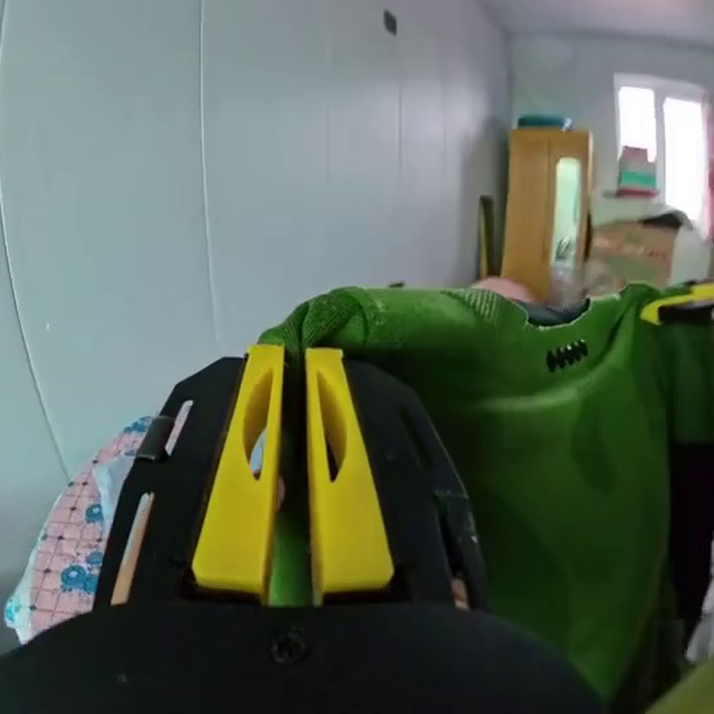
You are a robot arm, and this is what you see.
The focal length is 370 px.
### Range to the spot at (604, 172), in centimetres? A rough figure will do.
243 centimetres

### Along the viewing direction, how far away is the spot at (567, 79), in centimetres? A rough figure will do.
235 centimetres

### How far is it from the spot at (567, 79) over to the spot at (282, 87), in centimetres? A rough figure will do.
281 centimetres

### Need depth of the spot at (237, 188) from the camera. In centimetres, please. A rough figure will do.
95 centimetres

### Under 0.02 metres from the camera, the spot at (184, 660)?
Nope

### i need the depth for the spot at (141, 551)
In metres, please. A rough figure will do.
0.06 metres

